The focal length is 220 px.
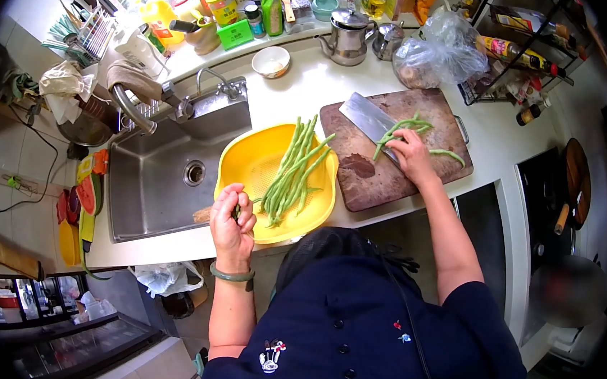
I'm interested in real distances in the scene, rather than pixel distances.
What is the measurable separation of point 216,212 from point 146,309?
70.84 inches

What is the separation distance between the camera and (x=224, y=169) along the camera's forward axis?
1.675ft

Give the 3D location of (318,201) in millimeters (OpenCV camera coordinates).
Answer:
(37, 30, 542)

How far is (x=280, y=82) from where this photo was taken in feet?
2.033

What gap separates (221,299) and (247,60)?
668mm

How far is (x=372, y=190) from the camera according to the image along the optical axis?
0.510 metres

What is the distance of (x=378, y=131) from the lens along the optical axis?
521 millimetres

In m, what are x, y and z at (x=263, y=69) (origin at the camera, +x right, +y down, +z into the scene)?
(-0.119, -0.360, 0.588)

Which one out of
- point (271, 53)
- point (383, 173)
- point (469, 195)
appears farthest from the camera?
point (469, 195)

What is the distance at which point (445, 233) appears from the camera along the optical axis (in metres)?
0.346

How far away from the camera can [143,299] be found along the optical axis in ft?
4.228

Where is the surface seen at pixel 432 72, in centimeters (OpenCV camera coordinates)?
(38.8, -34.4, 51.1)

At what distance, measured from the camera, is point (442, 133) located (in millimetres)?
517

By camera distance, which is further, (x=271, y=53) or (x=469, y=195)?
(x=469, y=195)

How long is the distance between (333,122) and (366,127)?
0.085 metres

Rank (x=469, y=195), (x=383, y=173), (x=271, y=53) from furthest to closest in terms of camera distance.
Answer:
1. (x=469, y=195)
2. (x=271, y=53)
3. (x=383, y=173)

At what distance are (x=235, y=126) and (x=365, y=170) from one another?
0.617 metres

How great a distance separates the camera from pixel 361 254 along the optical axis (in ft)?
1.371

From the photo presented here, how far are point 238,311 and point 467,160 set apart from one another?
653mm

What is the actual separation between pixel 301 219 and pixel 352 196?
5.31 inches

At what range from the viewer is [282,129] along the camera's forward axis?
0.606 meters

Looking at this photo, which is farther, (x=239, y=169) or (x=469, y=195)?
(x=469, y=195)
